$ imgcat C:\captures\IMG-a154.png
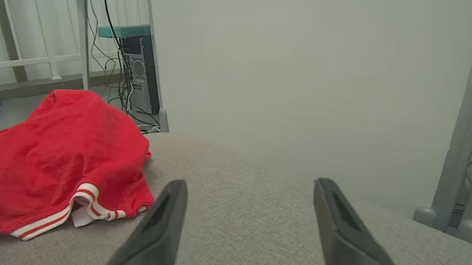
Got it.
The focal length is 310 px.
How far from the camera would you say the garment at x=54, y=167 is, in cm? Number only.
32.6
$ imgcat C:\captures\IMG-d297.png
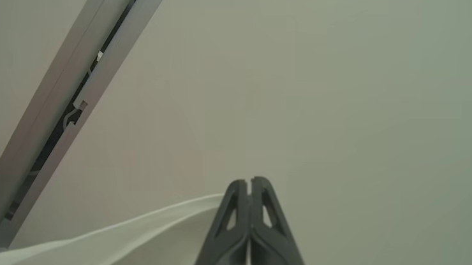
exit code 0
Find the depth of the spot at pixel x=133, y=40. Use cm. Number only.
39.8
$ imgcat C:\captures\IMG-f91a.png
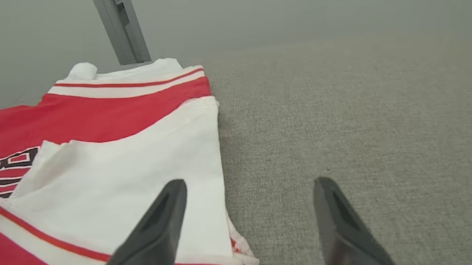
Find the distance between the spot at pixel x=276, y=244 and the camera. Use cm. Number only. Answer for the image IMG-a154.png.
28.0
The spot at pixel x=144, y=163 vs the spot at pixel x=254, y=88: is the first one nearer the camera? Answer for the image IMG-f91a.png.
yes
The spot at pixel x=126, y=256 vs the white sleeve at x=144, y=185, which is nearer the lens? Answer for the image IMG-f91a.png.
spot at pixel x=126, y=256
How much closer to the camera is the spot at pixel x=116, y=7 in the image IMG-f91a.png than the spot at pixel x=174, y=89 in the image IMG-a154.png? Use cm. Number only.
46.5
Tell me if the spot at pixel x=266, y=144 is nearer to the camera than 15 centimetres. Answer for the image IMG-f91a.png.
no
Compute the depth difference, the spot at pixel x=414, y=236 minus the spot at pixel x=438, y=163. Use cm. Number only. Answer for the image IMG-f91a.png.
-3.6
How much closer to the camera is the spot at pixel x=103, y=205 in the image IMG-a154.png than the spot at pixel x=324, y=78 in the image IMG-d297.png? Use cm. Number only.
4.8
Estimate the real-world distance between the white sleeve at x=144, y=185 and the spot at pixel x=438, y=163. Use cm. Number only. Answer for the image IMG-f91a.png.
17.4
